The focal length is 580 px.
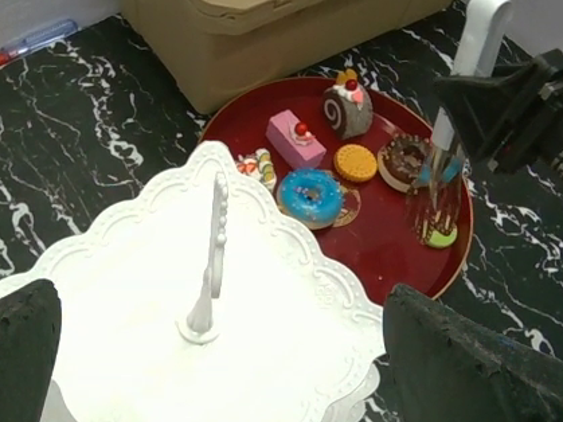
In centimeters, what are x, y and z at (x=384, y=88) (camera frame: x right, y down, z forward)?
(12.7, -15.3, 74.2)

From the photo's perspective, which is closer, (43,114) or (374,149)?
(43,114)

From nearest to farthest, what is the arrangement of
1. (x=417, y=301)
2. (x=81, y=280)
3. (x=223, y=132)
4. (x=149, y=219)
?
(x=417, y=301)
(x=81, y=280)
(x=149, y=219)
(x=223, y=132)

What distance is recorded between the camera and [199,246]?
0.980 feet

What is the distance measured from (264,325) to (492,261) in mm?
430

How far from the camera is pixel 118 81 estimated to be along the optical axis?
66.6 cm

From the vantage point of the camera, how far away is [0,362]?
0.105m

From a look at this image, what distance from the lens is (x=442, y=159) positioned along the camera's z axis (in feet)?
1.725

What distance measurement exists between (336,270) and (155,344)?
0.099 meters

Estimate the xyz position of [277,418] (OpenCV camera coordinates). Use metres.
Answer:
(-0.002, 0.093, 0.260)

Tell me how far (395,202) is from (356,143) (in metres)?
0.084

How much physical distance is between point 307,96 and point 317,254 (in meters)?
0.425

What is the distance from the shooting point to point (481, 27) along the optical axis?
0.442 metres

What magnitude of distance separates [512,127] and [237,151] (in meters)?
0.306

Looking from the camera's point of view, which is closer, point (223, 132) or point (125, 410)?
point (125, 410)

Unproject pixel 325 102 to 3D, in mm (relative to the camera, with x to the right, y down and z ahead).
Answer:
(49, -124, 677)

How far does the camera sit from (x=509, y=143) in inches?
16.99

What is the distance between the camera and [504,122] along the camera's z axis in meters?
0.420

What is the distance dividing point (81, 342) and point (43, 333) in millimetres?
140

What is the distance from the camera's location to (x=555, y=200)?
2.313 feet

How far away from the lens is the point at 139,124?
2.103 feet

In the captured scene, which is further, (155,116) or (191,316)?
(155,116)

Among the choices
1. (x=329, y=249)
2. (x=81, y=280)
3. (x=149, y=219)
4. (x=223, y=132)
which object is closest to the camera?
(x=81, y=280)
